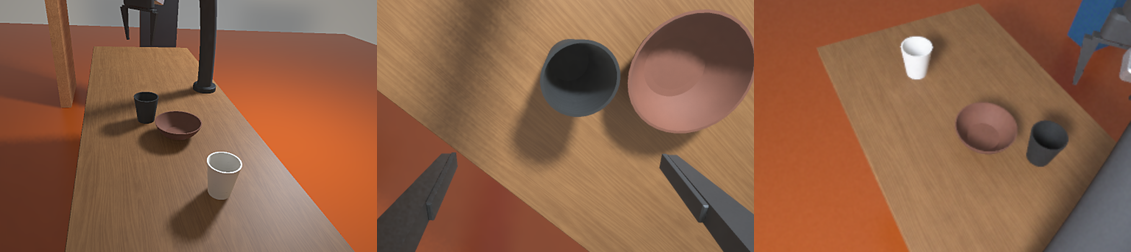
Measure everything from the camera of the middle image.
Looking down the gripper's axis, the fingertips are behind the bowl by 22.6 cm.
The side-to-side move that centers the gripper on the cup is 4.4 cm to the right.
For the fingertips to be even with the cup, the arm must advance 22.2 cm.
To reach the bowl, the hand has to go right.
